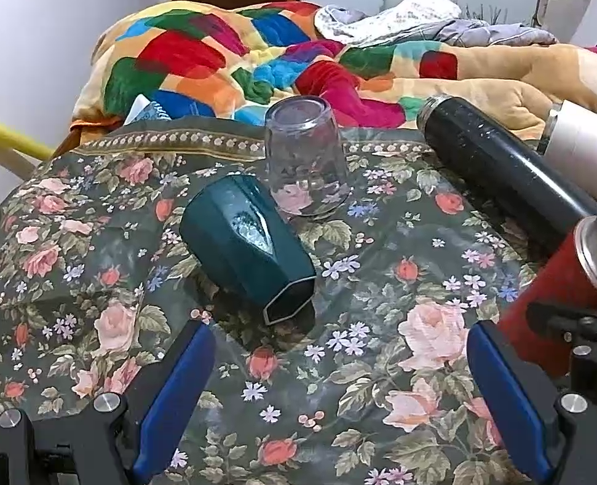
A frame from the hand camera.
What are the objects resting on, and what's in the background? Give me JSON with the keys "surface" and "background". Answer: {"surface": "a dark cloth printed with pink roses and small flowers", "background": "a rumpled multicoloured blanket with white and grey fabric on top"}
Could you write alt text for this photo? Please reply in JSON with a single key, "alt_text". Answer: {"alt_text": "Gripper fingers with blue pads reaching towards a teal faceted cup lying on its side, with an upside-down clear glass behind it"}
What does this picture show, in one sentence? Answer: A gripper with blue-padded fingers is open in front of a dark teal cup tipped on its side, with a clear glass behind it and black, white and red cylindrical containers to the right on a floral cloth.
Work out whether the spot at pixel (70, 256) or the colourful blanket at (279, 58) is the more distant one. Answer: The colourful blanket at (279, 58), it's more distant.
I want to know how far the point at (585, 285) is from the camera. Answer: About 12.8 centimeters from the camera.
